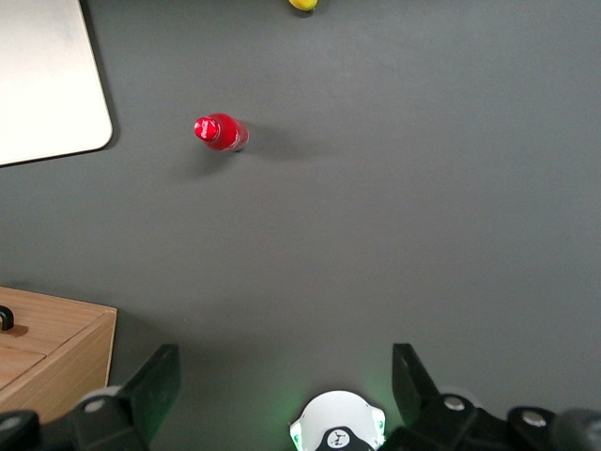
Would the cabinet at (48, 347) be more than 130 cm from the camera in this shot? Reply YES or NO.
NO
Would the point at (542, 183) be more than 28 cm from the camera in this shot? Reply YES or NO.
YES
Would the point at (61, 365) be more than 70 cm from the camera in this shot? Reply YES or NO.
NO
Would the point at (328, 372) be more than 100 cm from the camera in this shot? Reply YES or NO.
NO
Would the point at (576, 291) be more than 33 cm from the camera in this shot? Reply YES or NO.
YES
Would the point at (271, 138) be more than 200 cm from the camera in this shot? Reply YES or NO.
NO
